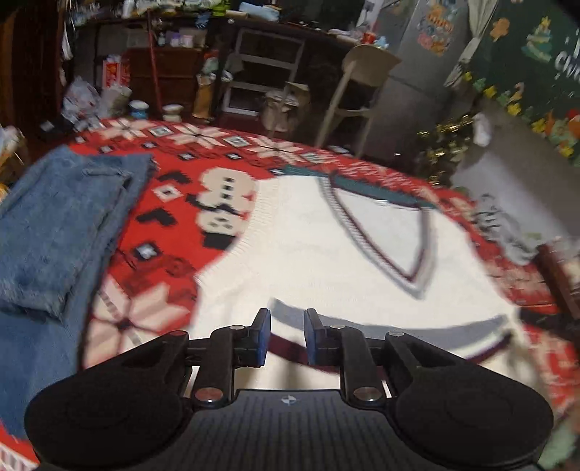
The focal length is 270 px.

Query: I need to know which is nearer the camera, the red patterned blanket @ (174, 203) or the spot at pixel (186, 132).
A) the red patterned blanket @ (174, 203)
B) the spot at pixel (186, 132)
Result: A
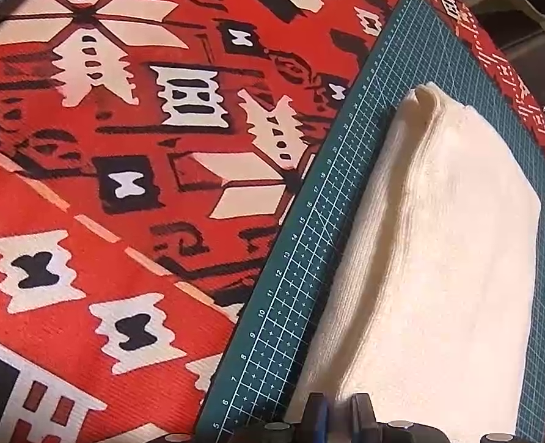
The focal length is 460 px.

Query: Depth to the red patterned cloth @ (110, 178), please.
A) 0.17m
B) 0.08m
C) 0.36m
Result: A
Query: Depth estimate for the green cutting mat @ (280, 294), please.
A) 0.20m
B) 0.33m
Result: A
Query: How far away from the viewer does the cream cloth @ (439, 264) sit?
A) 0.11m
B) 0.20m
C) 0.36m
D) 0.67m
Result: B
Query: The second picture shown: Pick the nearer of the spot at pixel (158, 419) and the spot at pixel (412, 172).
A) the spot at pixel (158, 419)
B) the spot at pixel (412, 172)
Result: A
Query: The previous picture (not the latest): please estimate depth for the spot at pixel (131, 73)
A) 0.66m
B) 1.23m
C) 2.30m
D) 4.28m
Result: B
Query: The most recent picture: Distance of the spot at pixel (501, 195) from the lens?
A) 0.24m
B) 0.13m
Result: A
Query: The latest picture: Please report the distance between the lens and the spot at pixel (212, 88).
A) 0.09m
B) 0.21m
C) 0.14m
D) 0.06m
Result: B
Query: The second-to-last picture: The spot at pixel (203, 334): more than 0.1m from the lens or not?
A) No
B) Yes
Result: B
